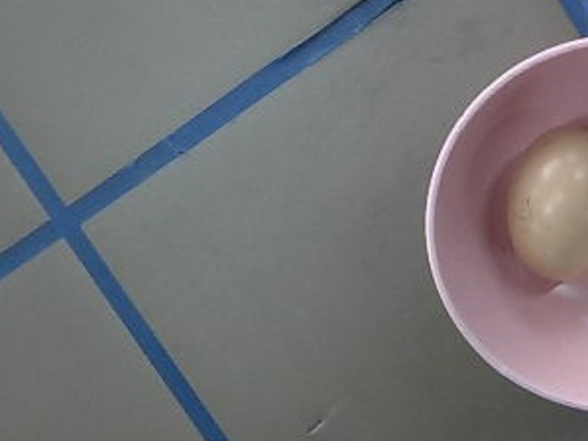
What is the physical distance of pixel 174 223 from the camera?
41.2 centimetres

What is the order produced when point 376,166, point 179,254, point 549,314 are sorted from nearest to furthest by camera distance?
point 549,314 → point 376,166 → point 179,254

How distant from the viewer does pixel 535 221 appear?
332 mm

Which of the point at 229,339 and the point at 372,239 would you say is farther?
the point at 229,339

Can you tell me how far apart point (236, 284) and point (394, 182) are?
8.6 centimetres

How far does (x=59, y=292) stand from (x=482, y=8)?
0.754ft

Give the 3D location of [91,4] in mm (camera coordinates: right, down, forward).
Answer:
(-86, -93, 398)

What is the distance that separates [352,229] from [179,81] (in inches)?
3.84

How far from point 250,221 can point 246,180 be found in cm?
1.8

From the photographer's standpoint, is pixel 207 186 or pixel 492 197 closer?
pixel 492 197

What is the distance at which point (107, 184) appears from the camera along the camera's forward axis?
41.6 cm

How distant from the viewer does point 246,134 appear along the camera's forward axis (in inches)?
15.49

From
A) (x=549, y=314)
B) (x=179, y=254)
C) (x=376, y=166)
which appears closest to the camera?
(x=549, y=314)

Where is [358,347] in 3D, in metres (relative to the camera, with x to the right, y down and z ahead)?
(0.029, 0.056, 0.402)

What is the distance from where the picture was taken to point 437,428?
1.313ft

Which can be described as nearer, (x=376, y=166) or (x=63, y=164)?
(x=376, y=166)

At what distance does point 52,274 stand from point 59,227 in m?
0.02

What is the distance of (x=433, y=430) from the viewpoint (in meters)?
0.40

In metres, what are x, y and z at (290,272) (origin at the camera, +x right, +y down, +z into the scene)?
(-0.001, 0.023, 0.403)

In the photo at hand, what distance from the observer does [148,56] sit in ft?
1.30

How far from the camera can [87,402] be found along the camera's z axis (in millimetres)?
444

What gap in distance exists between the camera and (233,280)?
41.1cm

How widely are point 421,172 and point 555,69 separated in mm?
84
